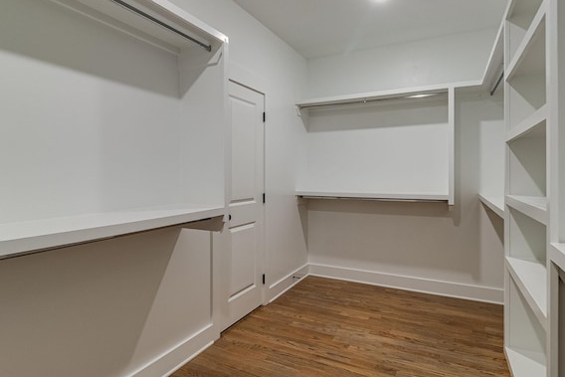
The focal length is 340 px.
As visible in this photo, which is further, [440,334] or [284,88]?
[284,88]

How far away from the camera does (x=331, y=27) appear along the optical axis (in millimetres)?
3155

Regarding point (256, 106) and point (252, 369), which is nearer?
point (252, 369)

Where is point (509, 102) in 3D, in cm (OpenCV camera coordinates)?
(137, -52, 209)

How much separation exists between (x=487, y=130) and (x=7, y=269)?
371cm

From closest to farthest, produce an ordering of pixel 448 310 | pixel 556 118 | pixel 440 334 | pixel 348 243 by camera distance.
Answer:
pixel 556 118
pixel 440 334
pixel 448 310
pixel 348 243

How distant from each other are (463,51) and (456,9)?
0.58 metres

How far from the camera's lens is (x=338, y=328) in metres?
2.66

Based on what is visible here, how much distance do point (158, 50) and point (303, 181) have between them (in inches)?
91.4

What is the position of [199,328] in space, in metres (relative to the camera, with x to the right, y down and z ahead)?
(-0.57, 0.96, 2.30)

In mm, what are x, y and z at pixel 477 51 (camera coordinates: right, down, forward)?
(1849, -1303, 3259)

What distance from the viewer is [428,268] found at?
3537 millimetres

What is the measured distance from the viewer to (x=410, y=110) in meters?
3.52

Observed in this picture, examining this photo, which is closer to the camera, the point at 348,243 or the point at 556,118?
the point at 556,118

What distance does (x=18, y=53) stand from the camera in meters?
1.33

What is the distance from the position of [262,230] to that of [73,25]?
2.08 metres

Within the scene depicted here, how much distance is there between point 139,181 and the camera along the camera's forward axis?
1876 millimetres

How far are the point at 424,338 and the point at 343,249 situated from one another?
1468 mm

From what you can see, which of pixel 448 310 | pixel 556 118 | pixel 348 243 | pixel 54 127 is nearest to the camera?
pixel 556 118

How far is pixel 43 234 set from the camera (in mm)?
1047

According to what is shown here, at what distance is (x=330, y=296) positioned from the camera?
3.35m

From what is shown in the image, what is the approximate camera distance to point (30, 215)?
1.37 meters

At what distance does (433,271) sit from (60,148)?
11.2ft
